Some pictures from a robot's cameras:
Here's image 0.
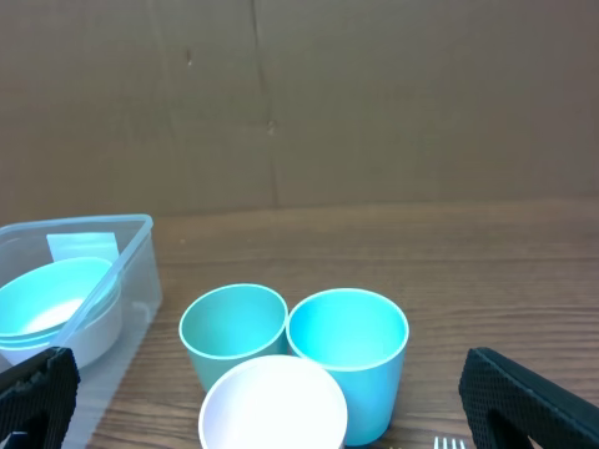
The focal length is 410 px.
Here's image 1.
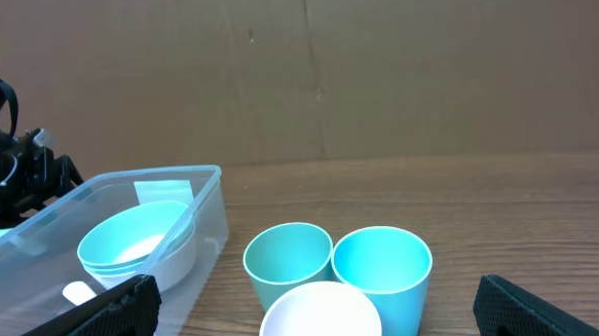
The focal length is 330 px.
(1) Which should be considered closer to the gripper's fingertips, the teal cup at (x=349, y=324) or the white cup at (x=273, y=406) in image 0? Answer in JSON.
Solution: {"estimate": "white cup"}
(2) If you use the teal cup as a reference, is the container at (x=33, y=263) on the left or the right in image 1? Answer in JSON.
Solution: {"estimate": "left"}
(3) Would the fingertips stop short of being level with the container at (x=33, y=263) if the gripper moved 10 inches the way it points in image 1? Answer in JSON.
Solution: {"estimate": false}
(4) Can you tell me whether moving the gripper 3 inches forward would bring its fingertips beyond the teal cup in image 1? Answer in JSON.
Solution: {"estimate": false}
